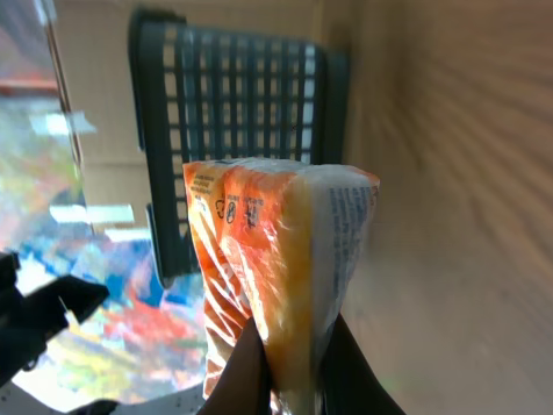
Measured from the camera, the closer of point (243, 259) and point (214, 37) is point (243, 259).
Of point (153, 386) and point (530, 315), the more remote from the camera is point (153, 386).
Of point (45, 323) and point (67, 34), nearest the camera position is point (45, 323).
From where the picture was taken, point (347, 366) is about 0.064 m away.
